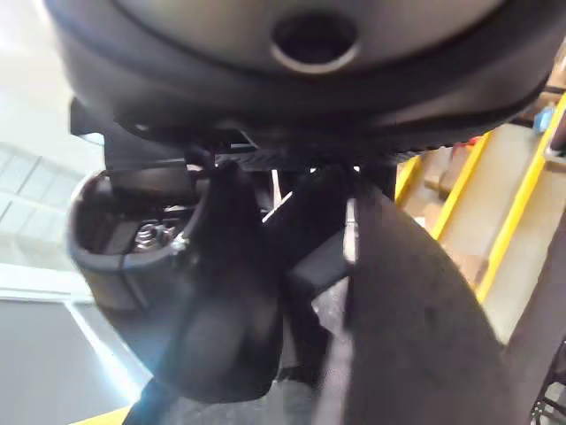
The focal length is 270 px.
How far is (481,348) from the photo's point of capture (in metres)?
0.07

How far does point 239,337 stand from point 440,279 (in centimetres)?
5.4

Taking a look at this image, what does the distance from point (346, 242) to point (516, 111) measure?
0.147 feet

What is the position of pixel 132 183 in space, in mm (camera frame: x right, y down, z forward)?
(-35, -8, 59)

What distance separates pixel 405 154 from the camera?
73 millimetres

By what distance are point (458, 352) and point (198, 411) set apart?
0.262 feet

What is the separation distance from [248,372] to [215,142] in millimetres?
57

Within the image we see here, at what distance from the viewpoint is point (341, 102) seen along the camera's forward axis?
0.05 metres

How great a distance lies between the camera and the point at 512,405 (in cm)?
6.7

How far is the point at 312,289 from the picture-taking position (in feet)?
0.24

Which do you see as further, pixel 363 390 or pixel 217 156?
pixel 217 156

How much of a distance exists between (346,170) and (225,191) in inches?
1.60

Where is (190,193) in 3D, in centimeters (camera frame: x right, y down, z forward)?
(-2.2, -0.5, 5.8)

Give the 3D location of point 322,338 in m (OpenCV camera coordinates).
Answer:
(0.009, 0.033, 0.072)

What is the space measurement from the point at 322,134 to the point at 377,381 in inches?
1.92

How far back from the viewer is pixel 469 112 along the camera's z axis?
5.3 centimetres

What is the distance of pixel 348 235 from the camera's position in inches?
2.54

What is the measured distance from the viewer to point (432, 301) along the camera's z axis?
65 mm

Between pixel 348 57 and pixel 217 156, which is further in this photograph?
pixel 217 156

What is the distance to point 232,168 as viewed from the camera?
6.8 centimetres
